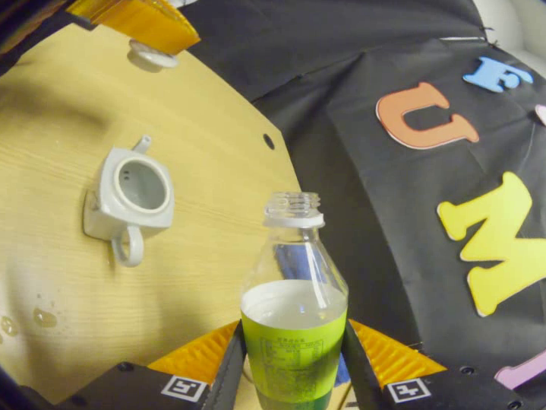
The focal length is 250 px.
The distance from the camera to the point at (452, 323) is 15 inches.
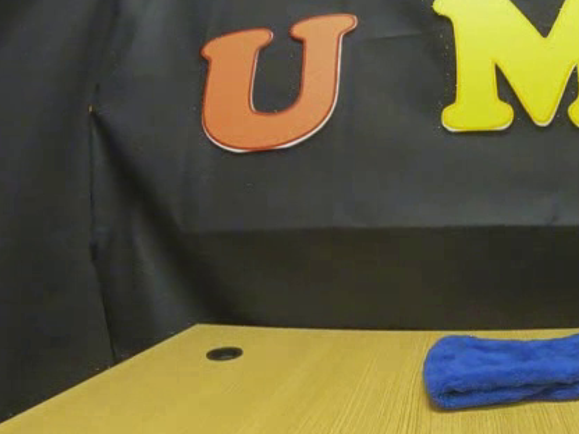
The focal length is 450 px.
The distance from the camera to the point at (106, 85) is 35 inches.
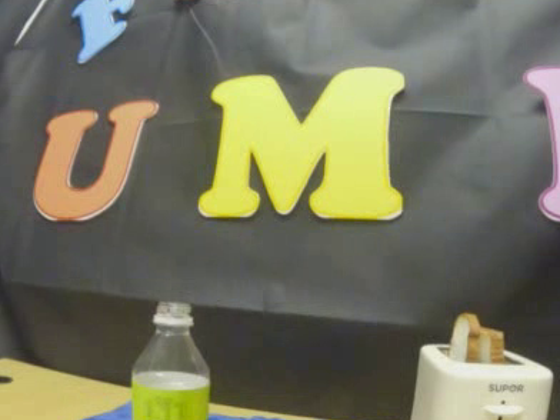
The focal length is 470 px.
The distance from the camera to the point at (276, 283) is 28 inches.
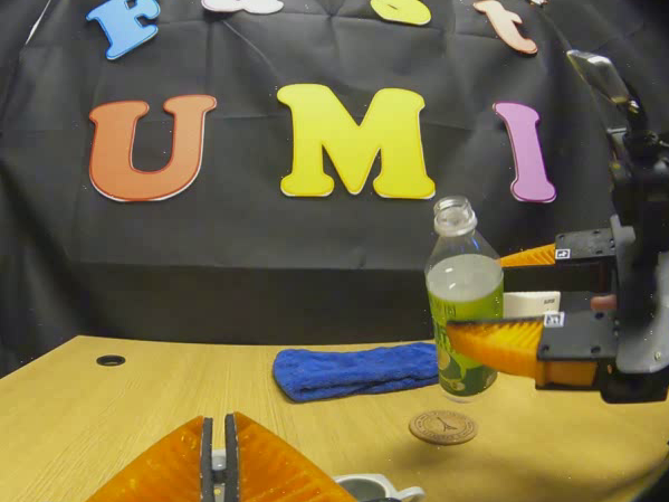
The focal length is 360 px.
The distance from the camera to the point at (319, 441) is 14 inches.
